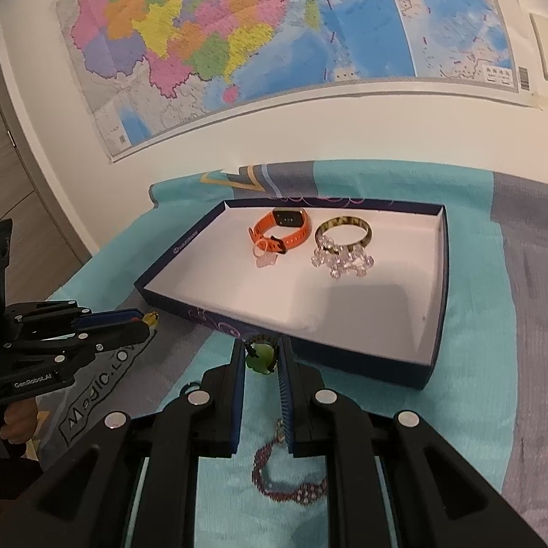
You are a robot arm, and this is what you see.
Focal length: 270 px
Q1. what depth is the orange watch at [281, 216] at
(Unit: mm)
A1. 322 mm

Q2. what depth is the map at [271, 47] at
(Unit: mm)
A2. 268 mm

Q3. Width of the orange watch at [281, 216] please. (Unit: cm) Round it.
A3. 7 cm

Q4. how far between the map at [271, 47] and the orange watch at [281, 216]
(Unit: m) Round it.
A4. 0.25 m

